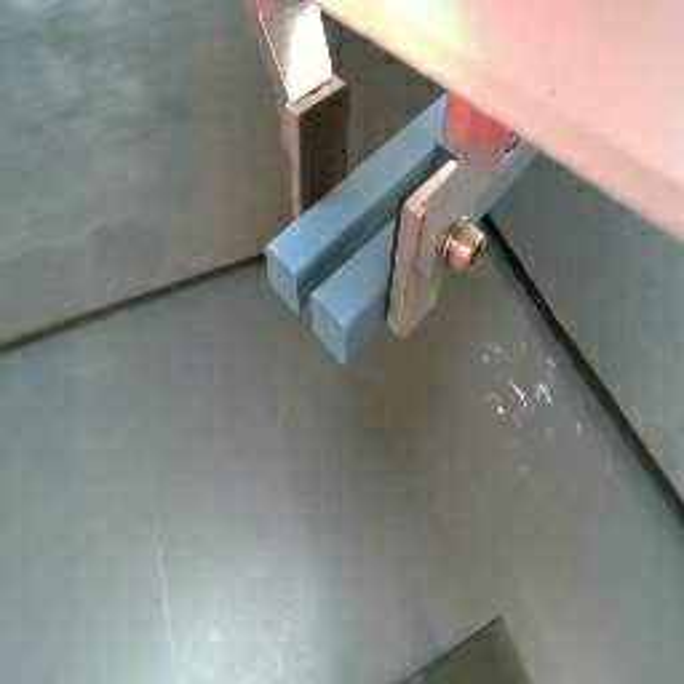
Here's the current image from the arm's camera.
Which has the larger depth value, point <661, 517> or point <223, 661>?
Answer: Point <661, 517> is further.
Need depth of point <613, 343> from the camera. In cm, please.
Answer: Roughly 23.7 centimetres.
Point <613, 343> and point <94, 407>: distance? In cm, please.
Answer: Around 30.0 centimetres, point to point.
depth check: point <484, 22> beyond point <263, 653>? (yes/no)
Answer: No
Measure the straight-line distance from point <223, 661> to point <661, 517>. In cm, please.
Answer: My estimate is 22.5 centimetres.
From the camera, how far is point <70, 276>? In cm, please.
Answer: Estimated at 25.6 centimetres.
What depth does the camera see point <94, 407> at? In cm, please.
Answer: Depth: 24.1 centimetres.
